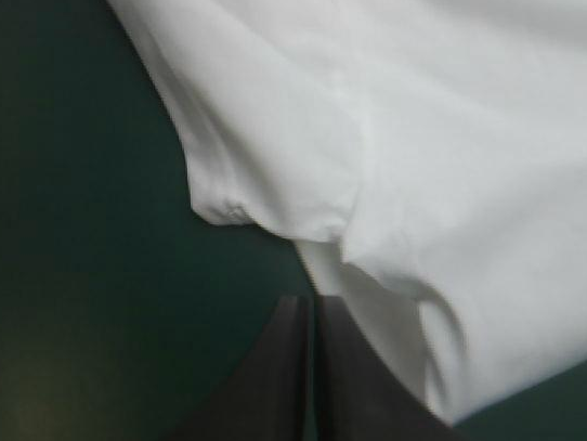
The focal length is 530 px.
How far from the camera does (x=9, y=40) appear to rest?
0.812ft

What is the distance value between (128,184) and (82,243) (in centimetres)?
3.1

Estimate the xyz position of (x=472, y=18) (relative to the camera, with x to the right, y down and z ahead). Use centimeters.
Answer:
(8.7, -9.8, 25.4)

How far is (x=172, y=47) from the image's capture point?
0.229m

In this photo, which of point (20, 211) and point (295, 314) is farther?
point (20, 211)

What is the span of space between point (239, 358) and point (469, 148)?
0.138m

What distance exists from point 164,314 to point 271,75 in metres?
0.113

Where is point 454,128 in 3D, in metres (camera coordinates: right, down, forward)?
(0.075, -0.043, 0.247)

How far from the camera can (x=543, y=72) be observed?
0.838 feet

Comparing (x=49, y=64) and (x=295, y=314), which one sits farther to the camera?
(x=49, y=64)

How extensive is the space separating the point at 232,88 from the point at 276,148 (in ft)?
0.107

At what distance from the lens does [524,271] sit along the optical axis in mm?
232

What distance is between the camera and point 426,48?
0.255 m

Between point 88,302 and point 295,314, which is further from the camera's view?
point 88,302

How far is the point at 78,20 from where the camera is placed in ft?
0.818

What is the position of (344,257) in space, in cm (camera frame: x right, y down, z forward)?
(2.1, 1.5, 22.0)

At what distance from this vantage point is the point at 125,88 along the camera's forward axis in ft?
0.809

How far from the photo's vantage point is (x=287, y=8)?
250 mm

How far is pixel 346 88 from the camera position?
0.247m

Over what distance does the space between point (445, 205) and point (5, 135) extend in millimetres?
195

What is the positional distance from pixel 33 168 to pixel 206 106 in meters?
0.081
